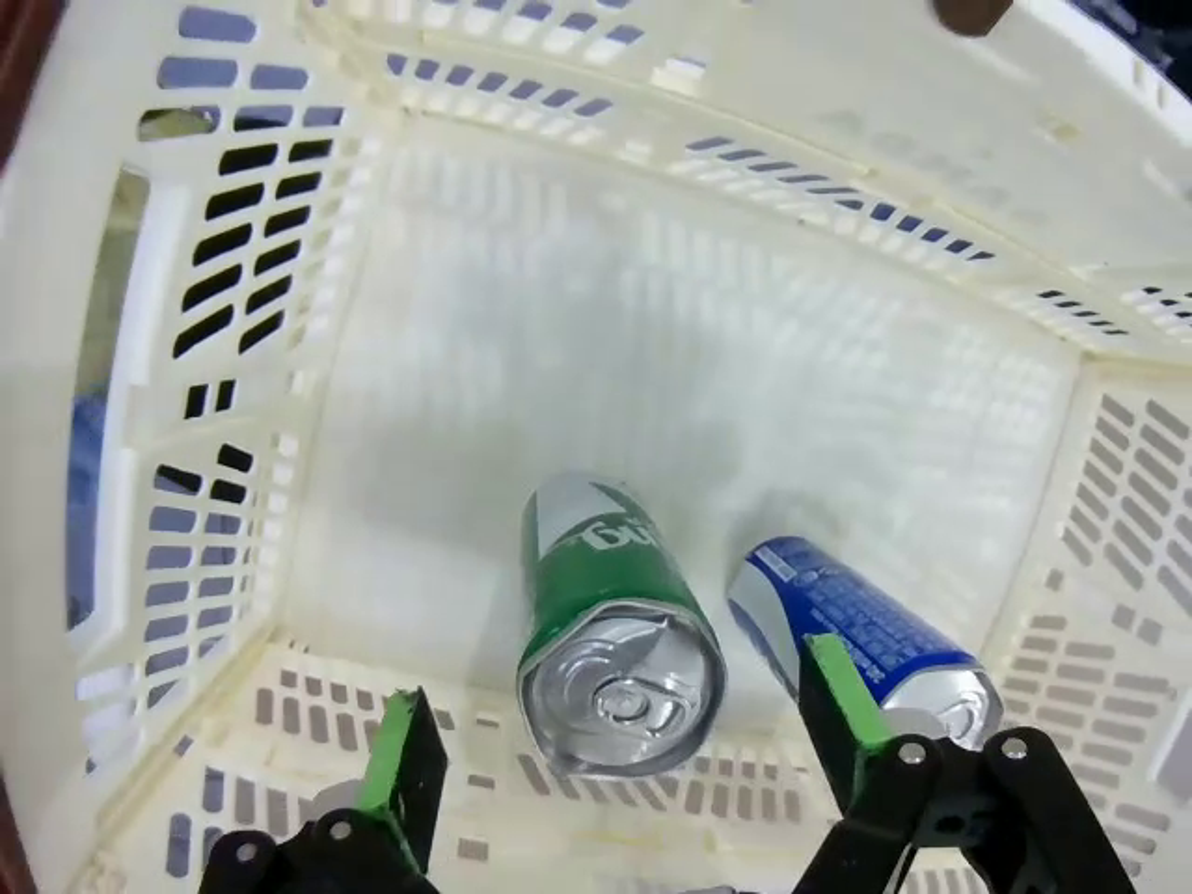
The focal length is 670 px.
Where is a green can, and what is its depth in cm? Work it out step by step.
Position in the image: (615, 624)
Endpoints: (531, 624), (714, 631)
Apparent size = sqrt((714 - 531)**2 + (631 - 624)**2) = 183 px
True size ~ 4.5 cm
Depth = focal length * true size / apparent size = 670 * 4.5 / 183 = 16.5 cm
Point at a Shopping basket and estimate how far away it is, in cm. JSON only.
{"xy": [561, 280], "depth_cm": 25.6}
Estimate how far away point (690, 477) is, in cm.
28.0
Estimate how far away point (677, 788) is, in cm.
25.6
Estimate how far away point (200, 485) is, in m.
0.176
